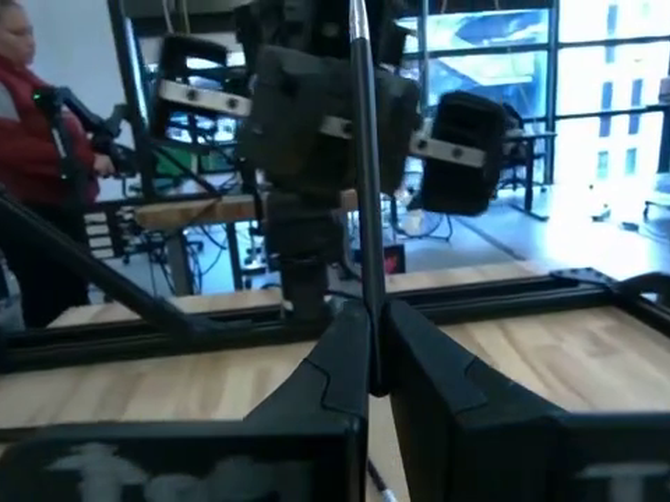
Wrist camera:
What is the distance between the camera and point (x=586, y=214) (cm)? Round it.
388 cm
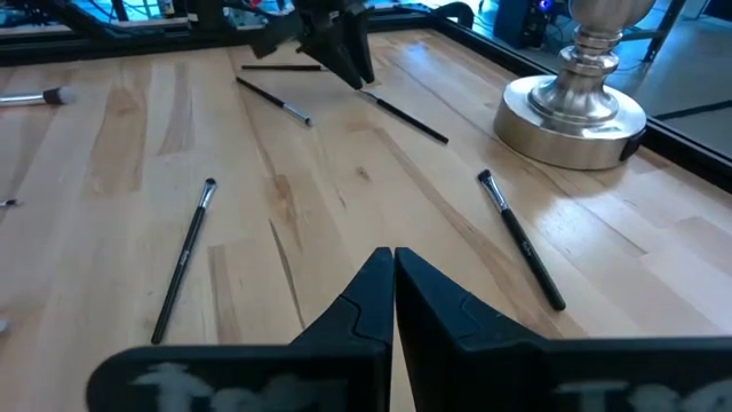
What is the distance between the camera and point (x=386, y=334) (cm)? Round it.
6 cm
